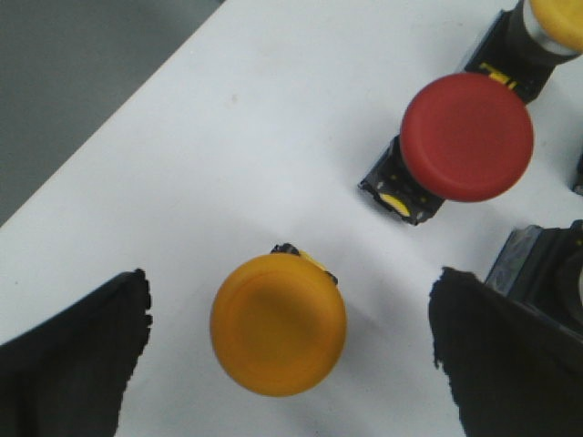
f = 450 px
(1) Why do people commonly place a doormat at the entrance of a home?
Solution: A doormat allows people to wipe dirt and moisture from their shoes before entering.
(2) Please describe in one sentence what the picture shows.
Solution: The picture shows several dark objects, some with coloured tops, on a pale surface, with two dark gripper fingers at the lower edges.
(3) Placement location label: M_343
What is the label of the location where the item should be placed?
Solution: The item should be placed at the location labelled M_343.
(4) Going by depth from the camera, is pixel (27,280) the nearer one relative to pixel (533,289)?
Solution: no
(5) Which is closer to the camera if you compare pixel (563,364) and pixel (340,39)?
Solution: pixel (563,364)
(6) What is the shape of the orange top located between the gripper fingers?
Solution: Round, like a disc
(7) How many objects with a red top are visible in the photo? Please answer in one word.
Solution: One
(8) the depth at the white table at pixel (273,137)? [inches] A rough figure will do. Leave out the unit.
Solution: 8
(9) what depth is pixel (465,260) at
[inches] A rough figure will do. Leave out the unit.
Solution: 8
